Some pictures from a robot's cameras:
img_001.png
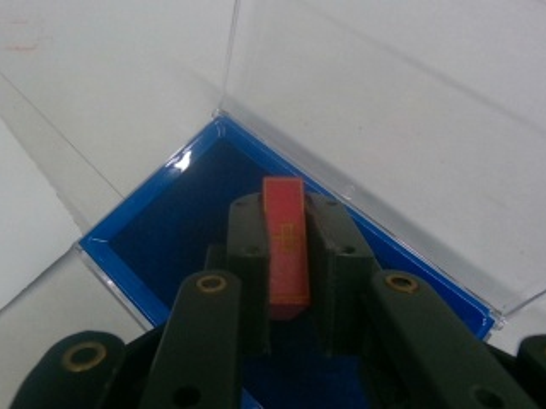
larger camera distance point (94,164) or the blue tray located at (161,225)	point (94,164)
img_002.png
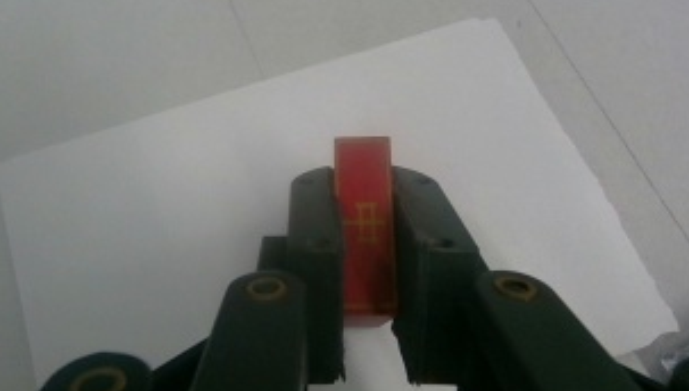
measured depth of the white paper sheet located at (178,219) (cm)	12.7
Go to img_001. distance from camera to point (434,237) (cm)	15.8
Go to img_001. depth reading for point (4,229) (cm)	16.2
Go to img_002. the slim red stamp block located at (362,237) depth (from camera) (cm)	9.3
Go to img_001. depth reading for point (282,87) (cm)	19.3
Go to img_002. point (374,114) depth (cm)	14.3
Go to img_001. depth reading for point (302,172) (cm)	15.1
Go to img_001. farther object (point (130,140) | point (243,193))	point (130,140)
